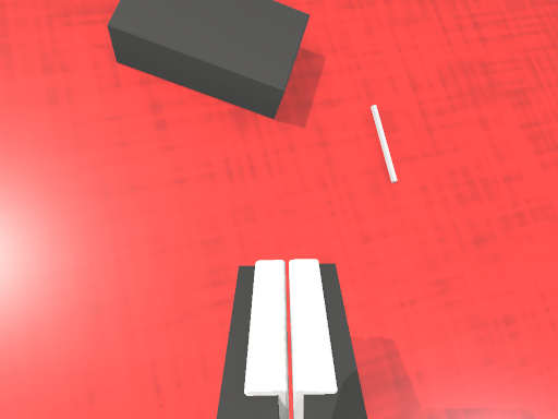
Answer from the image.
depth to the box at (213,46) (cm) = 19.0
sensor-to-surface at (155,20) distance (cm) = 18.8
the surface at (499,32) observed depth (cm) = 26.2
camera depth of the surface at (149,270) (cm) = 18.6
